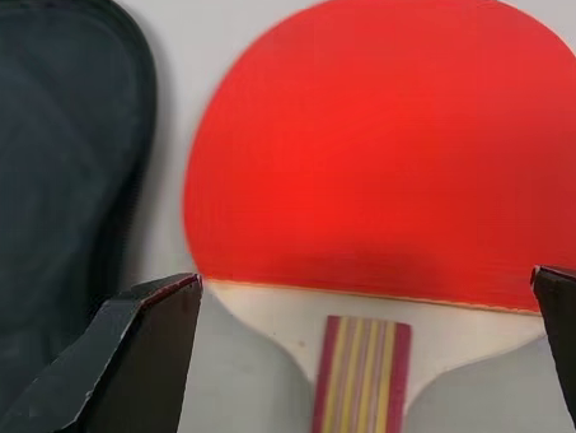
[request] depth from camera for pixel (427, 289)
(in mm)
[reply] 151
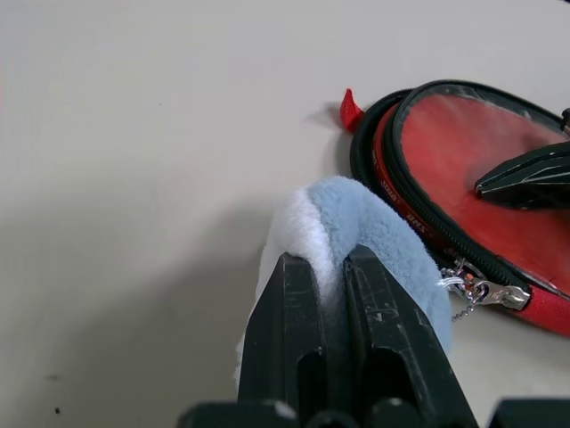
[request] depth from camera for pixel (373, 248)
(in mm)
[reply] 100
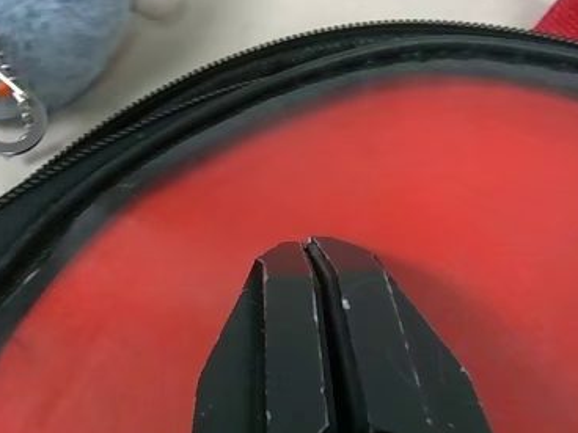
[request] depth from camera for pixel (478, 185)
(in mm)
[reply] 115
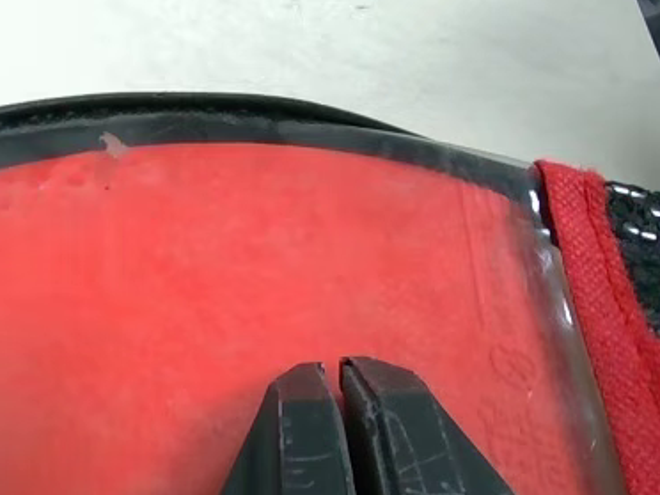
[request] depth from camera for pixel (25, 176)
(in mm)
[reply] 131
